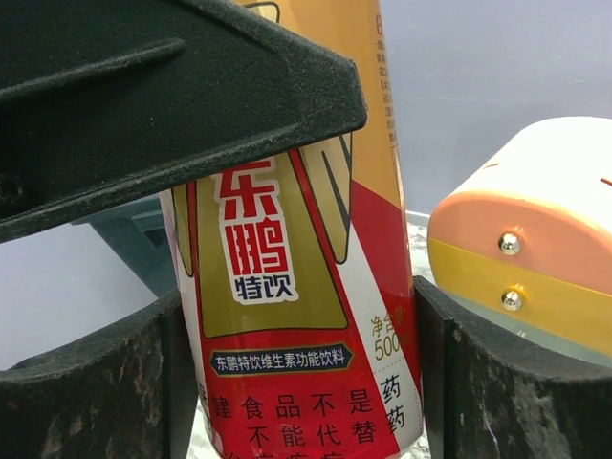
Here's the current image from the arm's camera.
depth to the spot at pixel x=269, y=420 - 0.106 metres
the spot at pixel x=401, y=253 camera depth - 0.110 metres
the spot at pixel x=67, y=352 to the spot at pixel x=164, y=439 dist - 0.036 metres
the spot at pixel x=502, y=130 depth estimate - 0.580 metres
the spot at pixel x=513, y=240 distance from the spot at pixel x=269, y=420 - 0.334 metres
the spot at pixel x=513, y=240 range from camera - 0.370 metres
